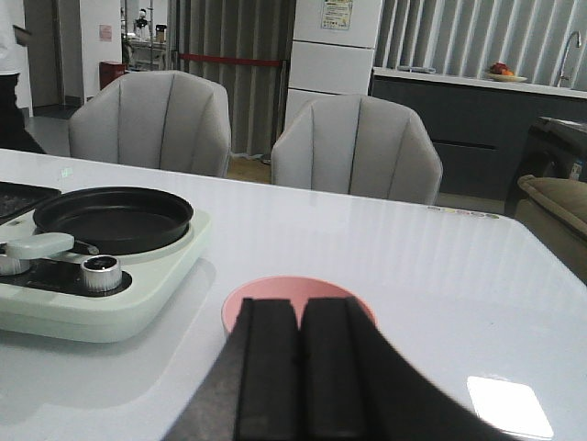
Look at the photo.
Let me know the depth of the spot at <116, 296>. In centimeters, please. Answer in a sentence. Relative to the camera, the spot at <116, 296> sits at a depth of 38.0 cm.
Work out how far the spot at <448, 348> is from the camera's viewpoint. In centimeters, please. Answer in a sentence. The spot at <448, 348> sits 46.0 cm from the camera.
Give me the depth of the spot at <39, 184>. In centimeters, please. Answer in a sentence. Seen from the camera, the spot at <39, 184> lies at a depth of 79.4 cm.
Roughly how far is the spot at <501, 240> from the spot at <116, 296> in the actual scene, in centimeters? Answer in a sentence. The distance separating the spot at <501, 240> and the spot at <116, 296> is roughly 63.2 cm.
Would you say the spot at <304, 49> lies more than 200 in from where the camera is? no
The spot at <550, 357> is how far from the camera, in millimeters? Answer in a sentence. The spot at <550, 357> appears at a camera distance of 463 mm.
